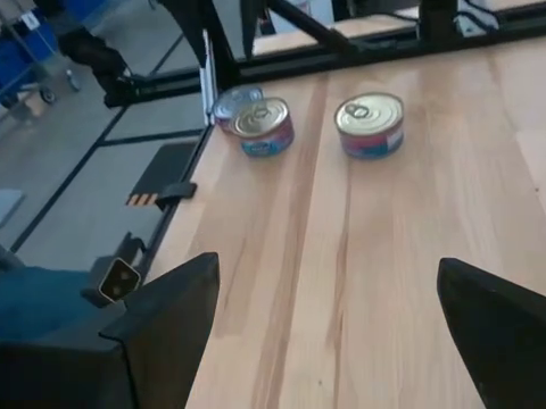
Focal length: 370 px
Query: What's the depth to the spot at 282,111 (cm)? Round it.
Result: 50
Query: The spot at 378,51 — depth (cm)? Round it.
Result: 58
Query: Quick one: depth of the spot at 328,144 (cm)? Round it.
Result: 49
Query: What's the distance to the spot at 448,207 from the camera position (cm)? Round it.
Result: 37
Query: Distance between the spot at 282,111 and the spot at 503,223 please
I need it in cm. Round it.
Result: 30
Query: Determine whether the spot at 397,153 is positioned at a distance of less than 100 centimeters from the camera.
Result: yes
